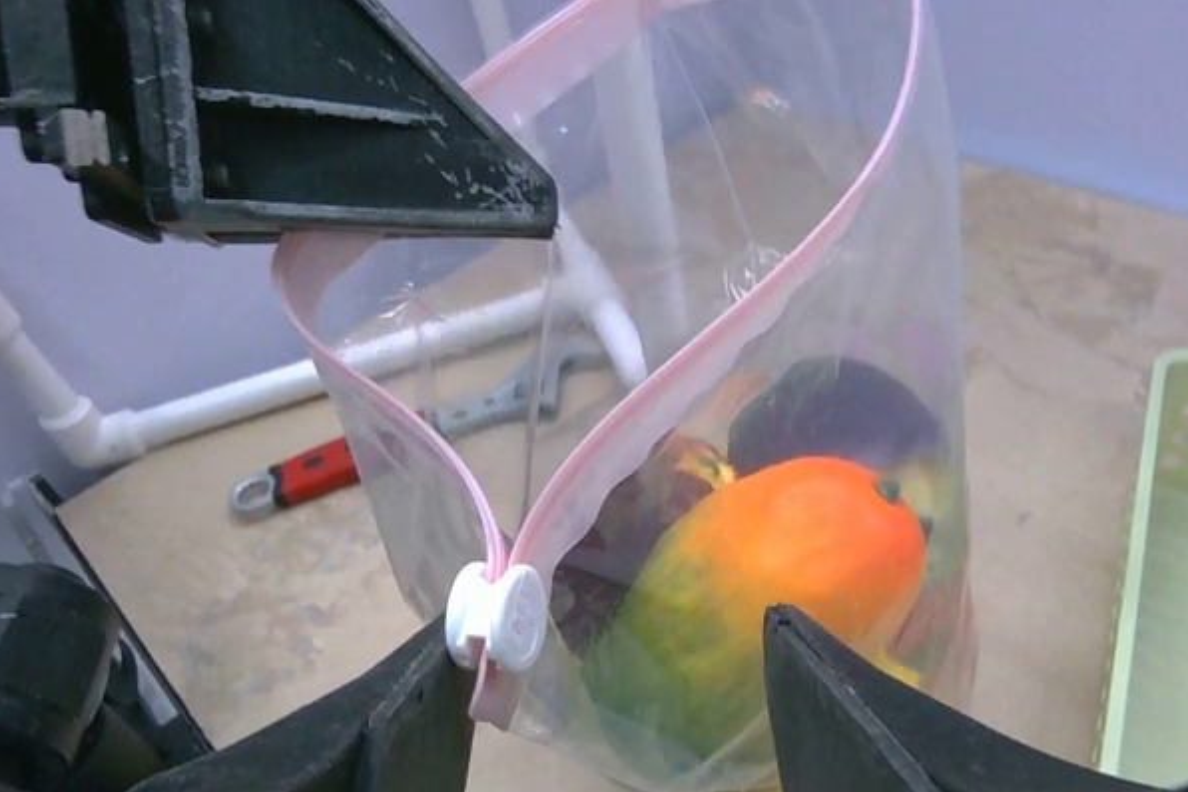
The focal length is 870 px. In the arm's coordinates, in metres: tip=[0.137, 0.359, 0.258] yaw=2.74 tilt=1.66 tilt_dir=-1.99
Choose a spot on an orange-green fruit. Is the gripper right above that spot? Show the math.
Orange-green fruit: pixel (778, 555)
Spot straight below the gripper: below the picture
Error right in the picture ≈ 0.032 m
Error up in the picture ≈ 0.053 m
Picture right, in the arm's axes = (cos(yaw), sin(yaw)) = (cos(2.74), sin(2.74)) = (-0.920, 0.391)
Picture up, in the arm's axes = (-sin(yaw), cos(yaw)) = (-0.391, -0.920)
Move = error right * picture right + error up * picture up = 0.032 * (-0.920, 0.391) + 0.053 * (-0.391, -0.920) = (-0.050, -0.036) m
Target = tip + move = (0.137, 0.359) + (-0.050, -0.036) = (0.087, 0.323) m
Length of the move = sqrt((-0.050)^2 + (-0.036)^2) = 0.062 m
Lined up (within 0.02 m)? 0.062 >= 0.02, so no
